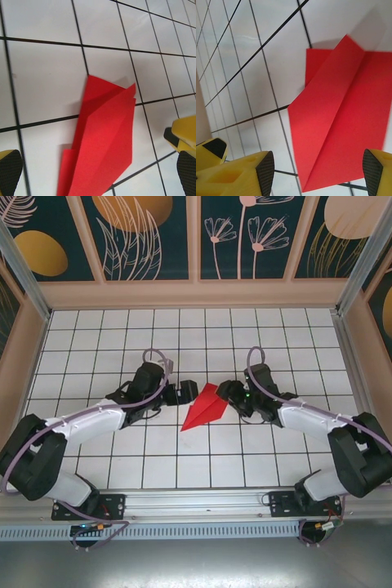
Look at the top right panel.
Q1. What lateral offset separates the plane at column 344, row 121 from the gripper's fingertips in inches? Round it. Return JSON. Positive means right.
A1. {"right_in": 1}

